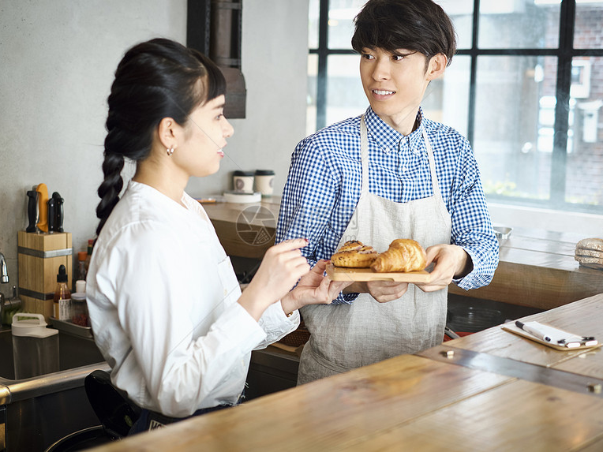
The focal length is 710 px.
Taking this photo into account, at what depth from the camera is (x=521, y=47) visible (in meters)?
5.23

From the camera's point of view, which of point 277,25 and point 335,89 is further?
point 335,89

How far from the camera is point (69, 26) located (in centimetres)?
278

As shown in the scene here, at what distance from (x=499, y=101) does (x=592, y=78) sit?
0.70 metres

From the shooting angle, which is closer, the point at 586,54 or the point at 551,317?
the point at 551,317

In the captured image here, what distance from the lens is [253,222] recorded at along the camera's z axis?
271 cm

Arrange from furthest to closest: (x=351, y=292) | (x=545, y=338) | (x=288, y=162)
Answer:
(x=288, y=162)
(x=351, y=292)
(x=545, y=338)

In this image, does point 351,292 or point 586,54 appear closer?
point 351,292

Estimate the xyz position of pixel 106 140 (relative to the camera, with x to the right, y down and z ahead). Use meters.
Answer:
(-0.35, -0.15, 1.28)

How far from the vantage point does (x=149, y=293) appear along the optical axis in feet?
3.51

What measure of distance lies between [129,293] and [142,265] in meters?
0.05

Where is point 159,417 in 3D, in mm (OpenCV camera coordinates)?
(-243, 327, 1208)

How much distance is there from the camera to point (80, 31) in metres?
2.81

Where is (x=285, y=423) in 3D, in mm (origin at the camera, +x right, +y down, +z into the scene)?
(-20, 246, 880)

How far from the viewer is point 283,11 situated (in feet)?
12.7

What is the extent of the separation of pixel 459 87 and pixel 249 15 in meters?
2.47

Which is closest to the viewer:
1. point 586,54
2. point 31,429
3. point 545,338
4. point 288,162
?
point 545,338

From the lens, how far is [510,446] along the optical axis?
0.84m

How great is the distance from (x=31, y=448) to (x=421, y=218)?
1.44 metres

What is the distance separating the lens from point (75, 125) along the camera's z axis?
9.26ft

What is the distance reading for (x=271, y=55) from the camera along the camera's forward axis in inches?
145

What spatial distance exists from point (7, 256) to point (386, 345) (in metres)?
1.70

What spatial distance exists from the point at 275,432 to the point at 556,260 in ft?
5.25
